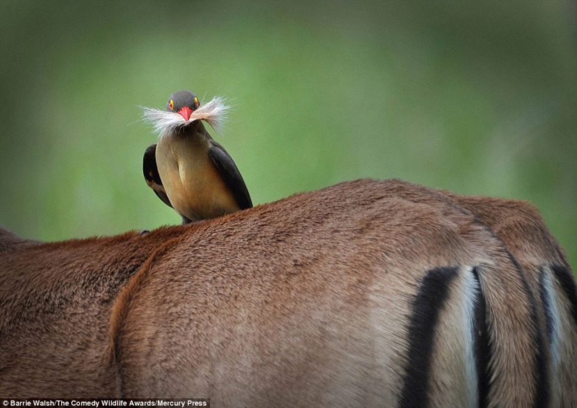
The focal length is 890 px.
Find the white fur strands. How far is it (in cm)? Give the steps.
Position in the image: (179, 121)
Endpoints: (145, 121), (229, 108)
Apparent size = sqrt((229 - 145)**2 + (121 - 108)**2) = 85 px
Real size ~ 6.9 cm
Depth = focal length * real size / apparent size = 890 * 6.9 / 85 = 72.2 cm
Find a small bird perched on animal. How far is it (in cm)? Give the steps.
Position in the image: (192, 160)
Endpoints: (169, 97), (213, 217)
Apparent size = sqrt((213 - 169)**2 + (217 - 97)**2) = 128 px
Real size ~ 10.6 cm
Depth = focal length * real size / apparent size = 890 * 10.6 / 128 = 73.7 cm
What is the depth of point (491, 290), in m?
0.549
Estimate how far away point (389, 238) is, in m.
0.563
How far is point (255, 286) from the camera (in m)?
0.567
